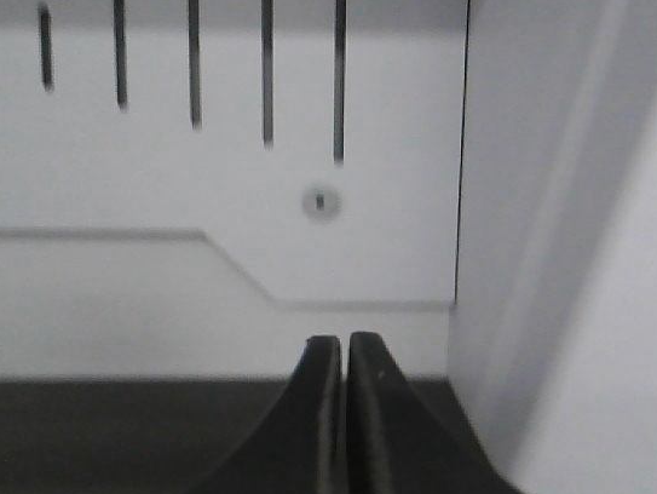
Prompt: Measured from the camera, is the spot at pixel x=470, y=407 farther than the spot at pixel x=528, y=388? Return JSON.
Response: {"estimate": true}

Prompt: Measured from the camera, is the spot at pixel x=610, y=218 farther than the spot at pixel x=294, y=69? Return JSON.
Response: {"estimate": false}

Prompt: Measured from the camera, is the spot at pixel x=508, y=480 farther than the spot at pixel x=126, y=299? Return JSON.
Response: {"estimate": false}

